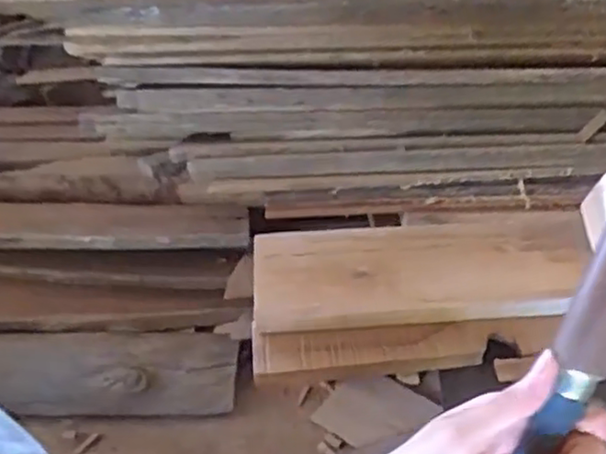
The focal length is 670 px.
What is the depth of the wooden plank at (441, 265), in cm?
53.9
